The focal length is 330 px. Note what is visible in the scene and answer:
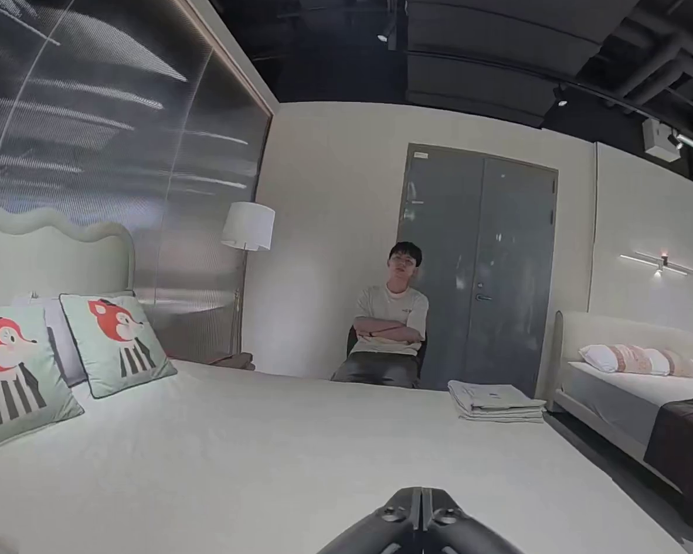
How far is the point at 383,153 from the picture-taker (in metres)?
2.98

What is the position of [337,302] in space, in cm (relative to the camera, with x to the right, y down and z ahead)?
(-8.0, 21.6, 289.4)

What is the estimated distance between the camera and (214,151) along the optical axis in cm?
241.7

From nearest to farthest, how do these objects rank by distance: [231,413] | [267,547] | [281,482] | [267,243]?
1. [267,547]
2. [281,482]
3. [231,413]
4. [267,243]

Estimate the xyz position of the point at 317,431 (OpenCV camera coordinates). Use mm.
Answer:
(-89, 391, 804)

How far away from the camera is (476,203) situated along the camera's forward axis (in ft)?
9.21

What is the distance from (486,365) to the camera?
105.72 inches

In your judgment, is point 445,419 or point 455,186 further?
point 455,186

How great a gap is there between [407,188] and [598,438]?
2.57 metres

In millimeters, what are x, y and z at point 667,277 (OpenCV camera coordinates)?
(3272, -197, 2365)

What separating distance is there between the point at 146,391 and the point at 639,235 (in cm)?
398.4

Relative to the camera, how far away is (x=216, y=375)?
129.0 cm

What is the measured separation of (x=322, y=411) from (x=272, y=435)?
0.23m

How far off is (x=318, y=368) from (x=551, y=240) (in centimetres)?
242.5

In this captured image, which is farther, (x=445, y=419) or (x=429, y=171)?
(x=429, y=171)

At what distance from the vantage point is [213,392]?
107.0 centimetres

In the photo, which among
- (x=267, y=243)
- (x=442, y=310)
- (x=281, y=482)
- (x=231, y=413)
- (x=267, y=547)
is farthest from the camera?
(x=442, y=310)

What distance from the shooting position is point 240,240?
2320mm

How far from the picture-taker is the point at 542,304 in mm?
2635

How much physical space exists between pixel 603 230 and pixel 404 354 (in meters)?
2.44

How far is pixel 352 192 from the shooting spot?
2982 mm

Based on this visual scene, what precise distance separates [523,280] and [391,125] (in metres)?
1.90

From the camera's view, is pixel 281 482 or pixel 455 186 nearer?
pixel 281 482
